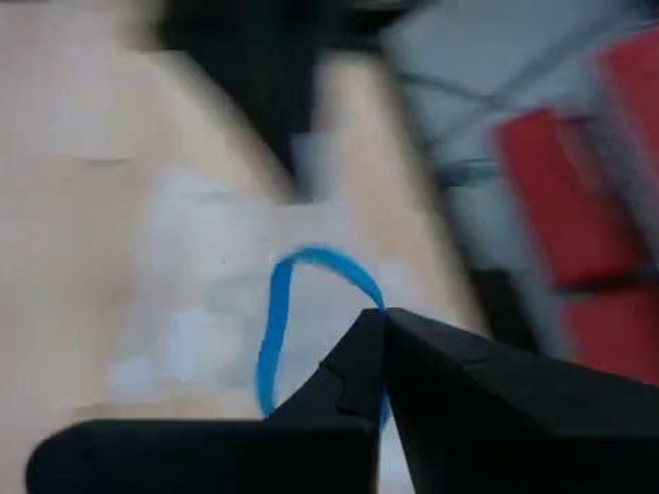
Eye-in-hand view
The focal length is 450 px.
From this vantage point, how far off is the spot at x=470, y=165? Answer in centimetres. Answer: Close to 183.2 centimetres.
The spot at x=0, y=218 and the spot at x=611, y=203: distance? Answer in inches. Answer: ~51.9 inches
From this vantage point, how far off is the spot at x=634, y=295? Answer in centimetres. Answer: The depth is 110.9 centimetres.
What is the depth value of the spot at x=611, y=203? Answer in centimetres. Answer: The spot at x=611, y=203 sits about 117.2 centimetres away.
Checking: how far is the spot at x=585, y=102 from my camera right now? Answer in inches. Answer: That's 50.0 inches.
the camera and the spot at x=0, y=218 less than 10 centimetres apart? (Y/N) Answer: N
